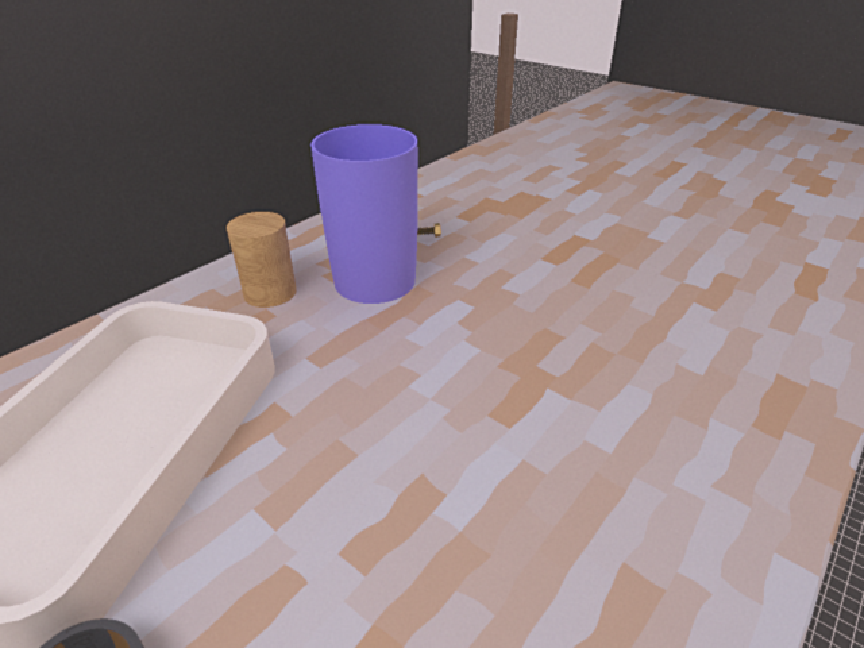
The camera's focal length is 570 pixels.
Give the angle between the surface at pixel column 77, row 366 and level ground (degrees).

About 90°

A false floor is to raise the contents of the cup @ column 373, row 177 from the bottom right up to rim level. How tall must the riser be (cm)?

About 12.6 centimeters

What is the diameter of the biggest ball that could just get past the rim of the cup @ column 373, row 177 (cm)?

About 7.8 centimeters

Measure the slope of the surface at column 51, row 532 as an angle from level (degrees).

About 0°

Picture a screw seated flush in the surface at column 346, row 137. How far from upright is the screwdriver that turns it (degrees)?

About 90°

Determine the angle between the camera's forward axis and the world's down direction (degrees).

About 53°

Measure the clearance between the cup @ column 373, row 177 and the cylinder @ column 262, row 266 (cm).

About 3.0 centimeters

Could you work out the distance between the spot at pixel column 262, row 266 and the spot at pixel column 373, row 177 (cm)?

About 12.1 centimeters

